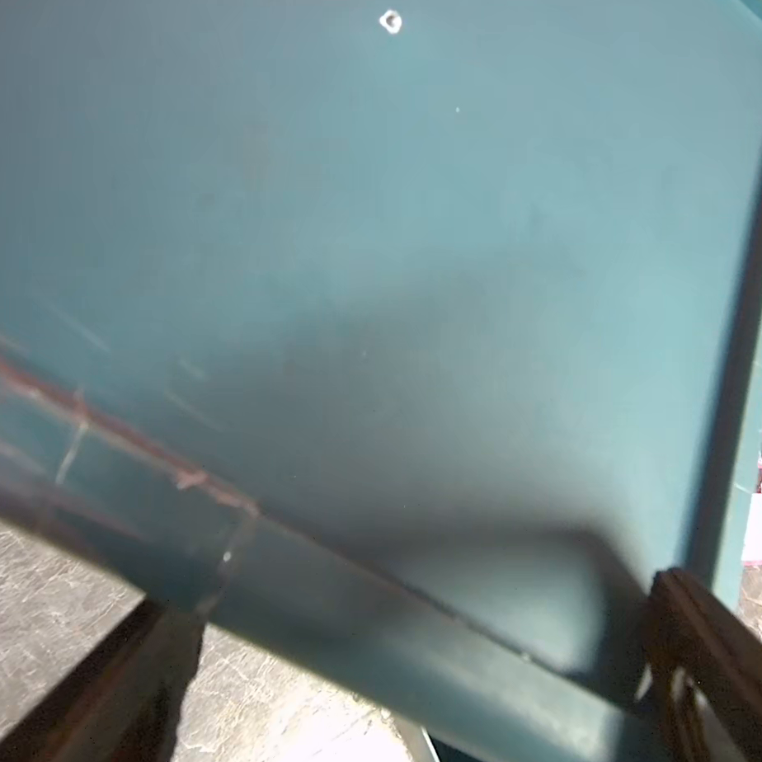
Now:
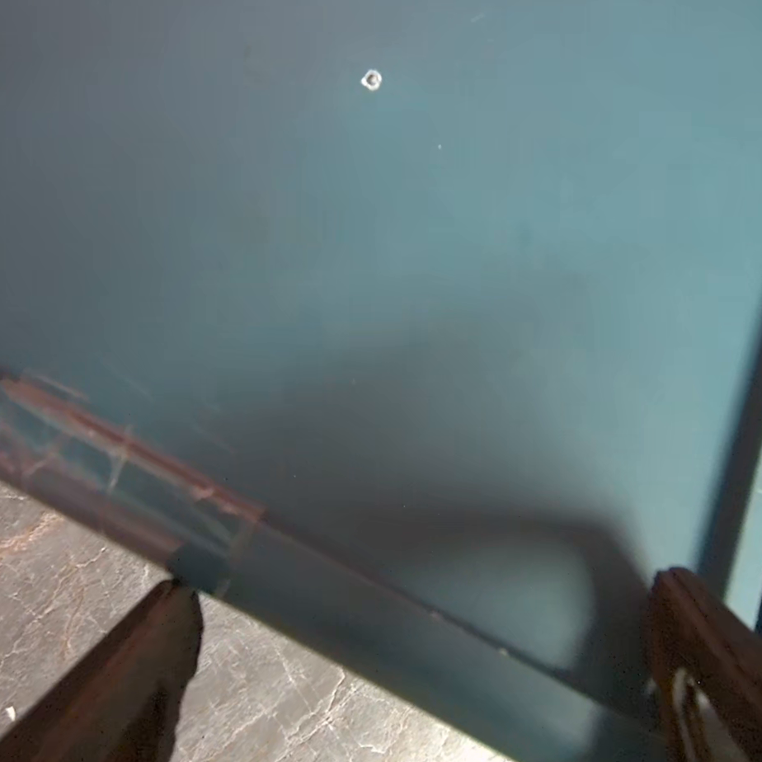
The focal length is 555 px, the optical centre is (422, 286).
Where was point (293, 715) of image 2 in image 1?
hidden
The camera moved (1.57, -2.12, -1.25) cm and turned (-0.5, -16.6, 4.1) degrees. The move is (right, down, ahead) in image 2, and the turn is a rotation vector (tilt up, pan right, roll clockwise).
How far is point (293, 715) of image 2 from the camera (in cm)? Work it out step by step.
In image 1: hidden, so can't triangulate
Depth by eye ≈ 27.4 cm
